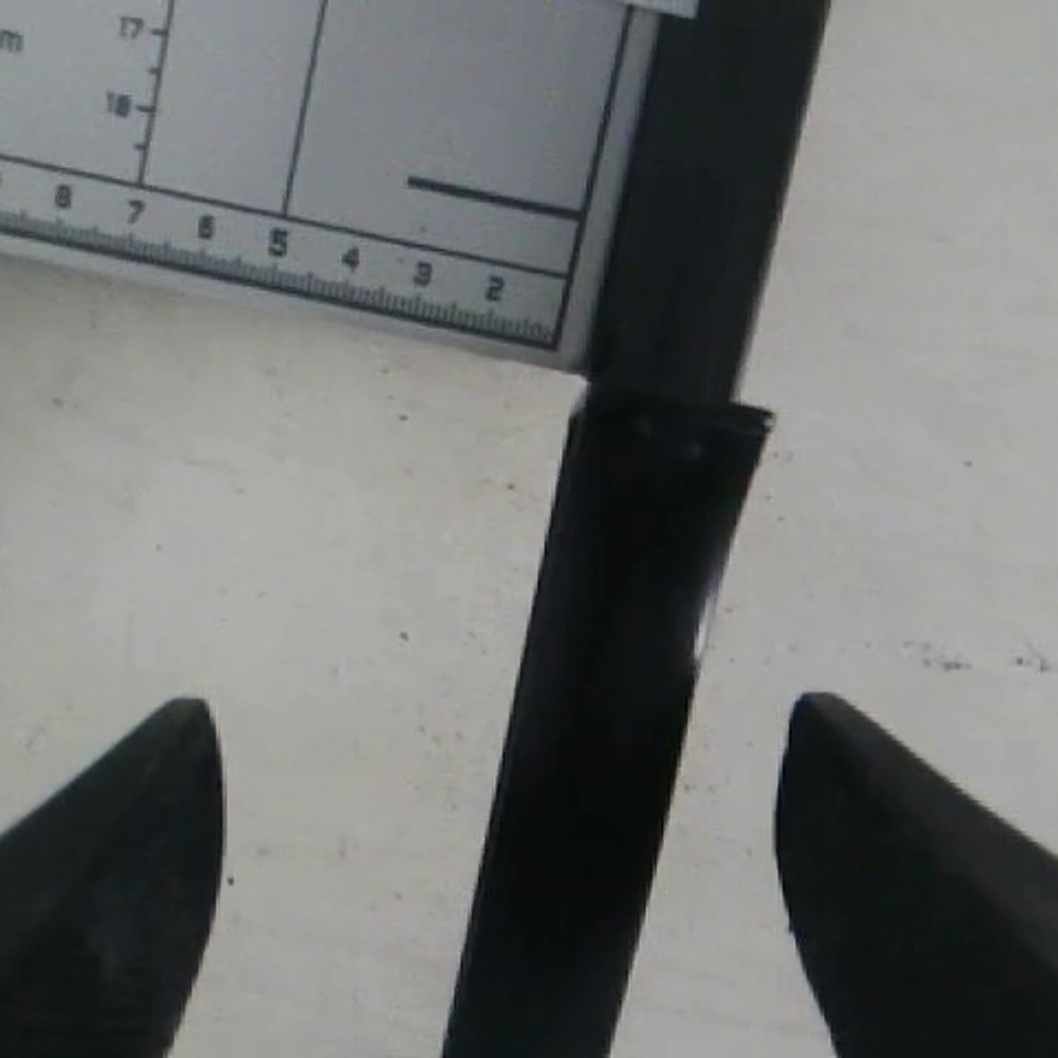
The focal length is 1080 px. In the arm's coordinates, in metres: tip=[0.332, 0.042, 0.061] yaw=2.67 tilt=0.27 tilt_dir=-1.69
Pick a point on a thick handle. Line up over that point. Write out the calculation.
Thick handle: pixel (609, 752)
Going straight down, the gripper lands at: (500, 768)
Error right in the picture ~ 0.012 m
Error up in the picture ~ 0.005 m
Picture right, in the arm's axes = (cos(yaw), sin(yaw)) = (cos(2.67), sin(2.67)) = (-0.891, 0.454)
Picture up, in the arm's axes = (-sin(yaw), cos(yaw)) = (-0.454, -0.891)
Move = error right * picture right + error up * picture up = 0.012 * (-0.891, 0.454) + 0.005 * (-0.454, -0.891) = (-0.013, 0.001) m
Target = tip + move = (0.332, 0.042) + (-0.013, 0.001) = (0.319, 0.043) m
Distance to move = sqrt((-0.013)**2 + 0.001**2) = 0.013 m
Already lined up (within 0.02 m)? 0.013 < 0.02, so yes
